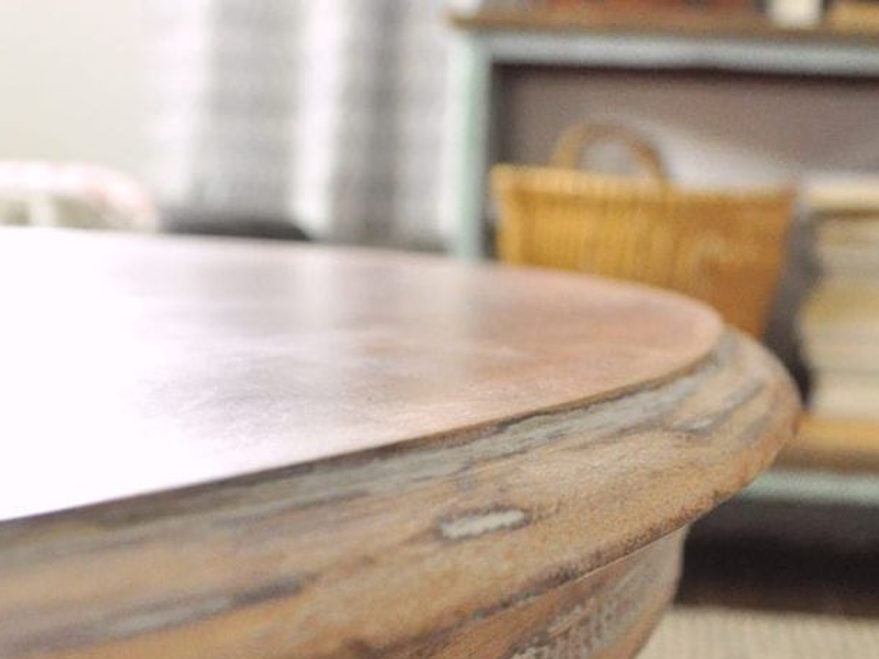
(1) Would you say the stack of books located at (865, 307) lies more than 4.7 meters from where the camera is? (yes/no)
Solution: No.
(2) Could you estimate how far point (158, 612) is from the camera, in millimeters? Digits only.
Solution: 1157
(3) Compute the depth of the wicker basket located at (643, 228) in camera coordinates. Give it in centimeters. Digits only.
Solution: 268.0
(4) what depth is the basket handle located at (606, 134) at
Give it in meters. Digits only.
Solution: 2.935
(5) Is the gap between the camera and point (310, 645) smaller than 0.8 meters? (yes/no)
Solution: No.
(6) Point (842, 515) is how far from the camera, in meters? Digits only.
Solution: 3.208
